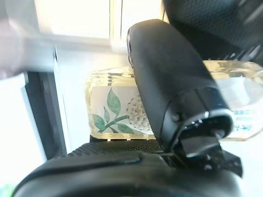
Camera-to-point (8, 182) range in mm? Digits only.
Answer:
387
